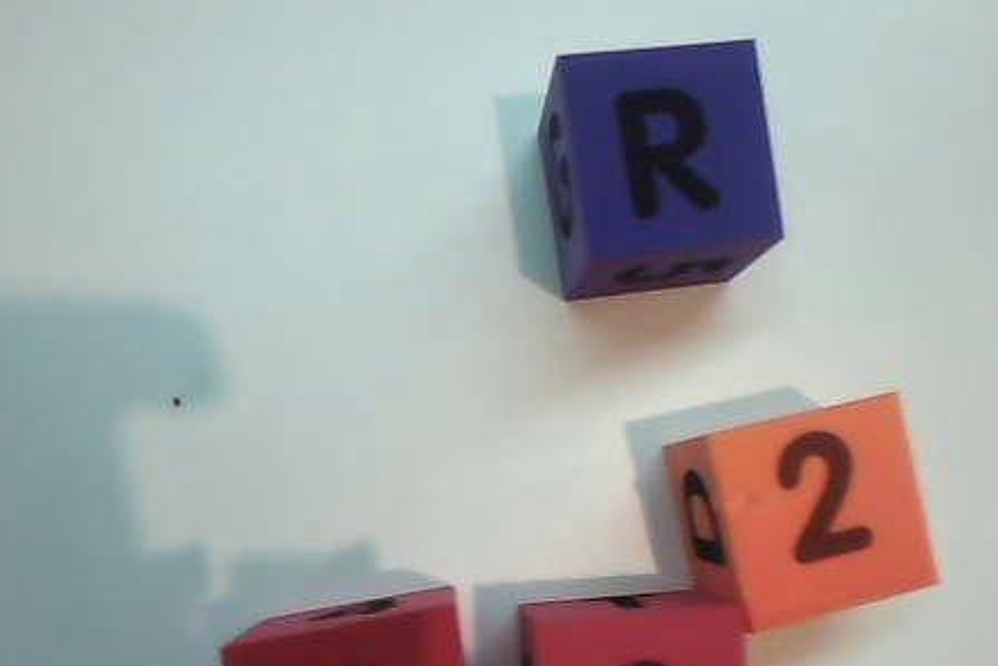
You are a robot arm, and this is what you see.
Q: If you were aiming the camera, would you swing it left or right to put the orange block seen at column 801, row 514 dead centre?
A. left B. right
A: B
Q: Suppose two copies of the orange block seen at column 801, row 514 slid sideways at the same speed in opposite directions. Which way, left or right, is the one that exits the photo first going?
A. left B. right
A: B
